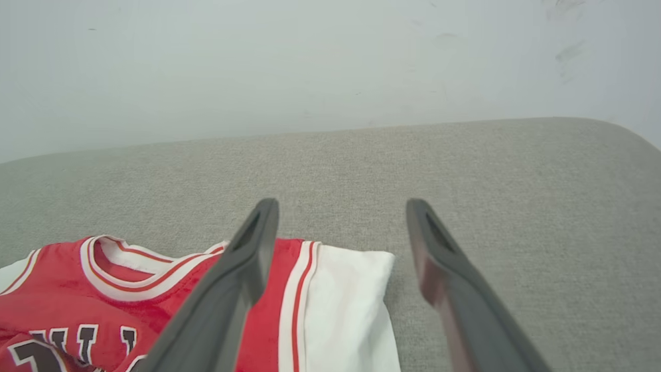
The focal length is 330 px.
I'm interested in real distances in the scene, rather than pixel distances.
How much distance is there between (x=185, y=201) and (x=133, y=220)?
58 millimetres

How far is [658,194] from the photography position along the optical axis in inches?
11.46

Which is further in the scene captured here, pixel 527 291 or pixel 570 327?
pixel 527 291

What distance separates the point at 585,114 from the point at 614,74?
0.269 feet

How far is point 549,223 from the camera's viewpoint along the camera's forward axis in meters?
0.275

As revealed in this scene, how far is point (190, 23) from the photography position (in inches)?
22.84

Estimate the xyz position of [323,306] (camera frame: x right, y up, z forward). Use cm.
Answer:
(-0.5, -8.3, 22.3)

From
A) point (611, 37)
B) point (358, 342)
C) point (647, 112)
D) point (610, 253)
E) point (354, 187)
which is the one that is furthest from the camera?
point (647, 112)

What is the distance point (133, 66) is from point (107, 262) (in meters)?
0.502

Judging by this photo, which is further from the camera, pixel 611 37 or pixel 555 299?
pixel 611 37

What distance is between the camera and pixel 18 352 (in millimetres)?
198

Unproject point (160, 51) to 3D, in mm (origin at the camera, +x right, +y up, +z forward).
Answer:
(-322, 255, 615)

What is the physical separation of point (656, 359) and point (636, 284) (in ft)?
0.189

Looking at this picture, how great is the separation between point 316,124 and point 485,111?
1.102 feet

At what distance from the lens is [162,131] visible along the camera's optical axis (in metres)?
0.723

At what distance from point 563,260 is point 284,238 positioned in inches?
8.94

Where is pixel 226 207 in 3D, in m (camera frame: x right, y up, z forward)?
(-0.110, -0.023, 0.346)

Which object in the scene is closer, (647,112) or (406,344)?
(406,344)

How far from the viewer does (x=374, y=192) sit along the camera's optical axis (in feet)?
1.092

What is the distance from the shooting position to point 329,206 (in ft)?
1.065

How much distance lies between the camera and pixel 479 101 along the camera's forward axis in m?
0.610

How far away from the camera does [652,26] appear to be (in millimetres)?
498

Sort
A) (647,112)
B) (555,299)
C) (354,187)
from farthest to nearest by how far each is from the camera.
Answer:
(647,112)
(354,187)
(555,299)
